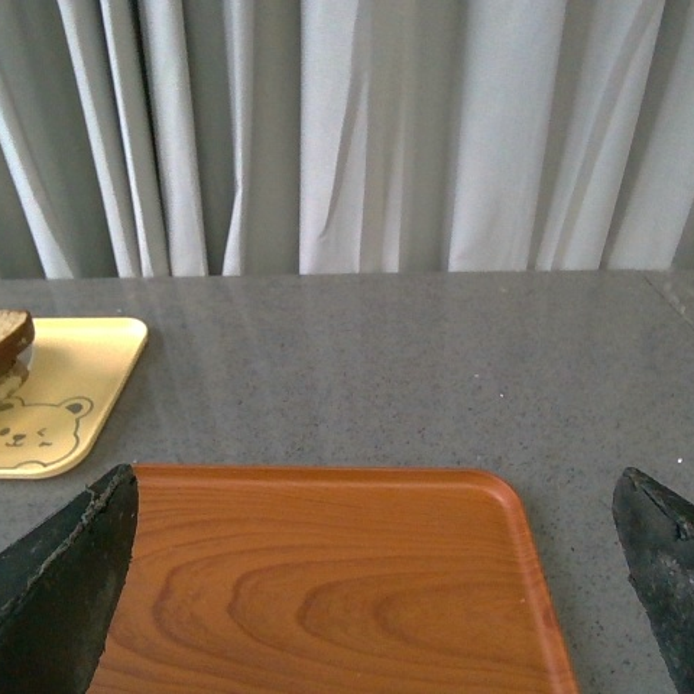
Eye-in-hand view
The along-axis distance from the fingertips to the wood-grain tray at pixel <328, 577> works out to 16.5 cm.
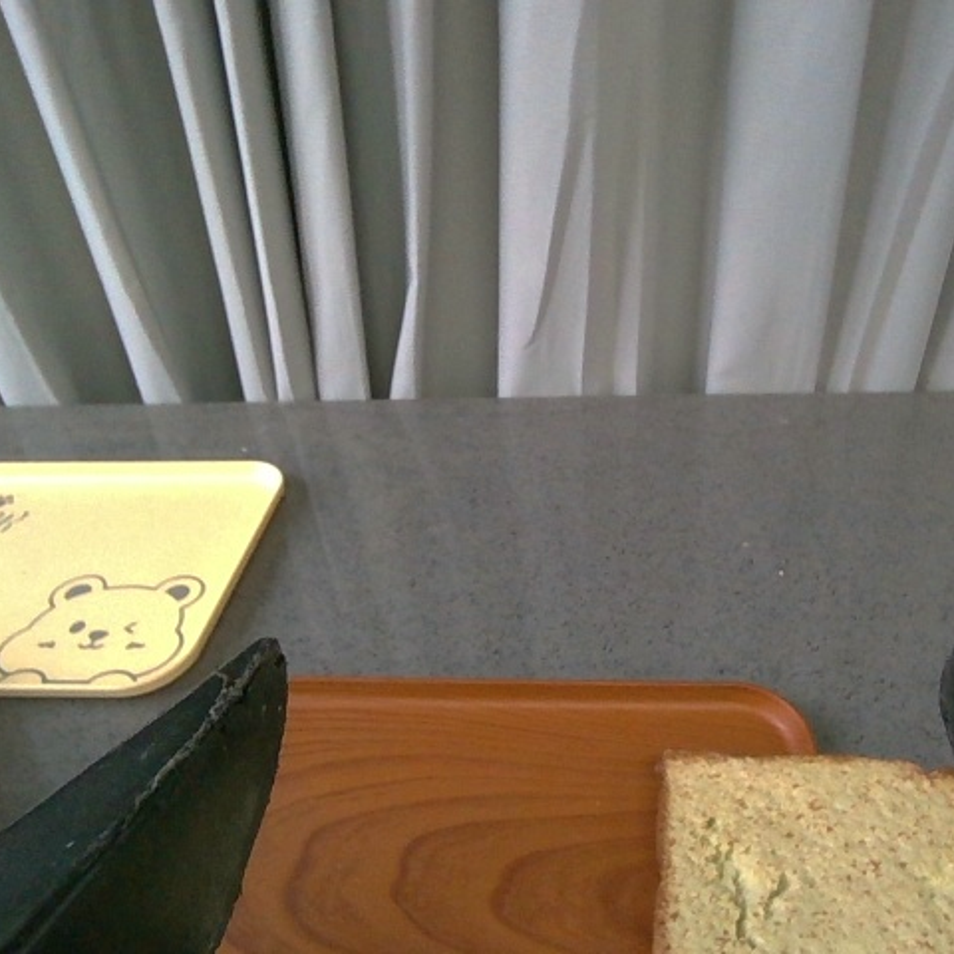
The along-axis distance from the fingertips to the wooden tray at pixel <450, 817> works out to 15.8 cm.
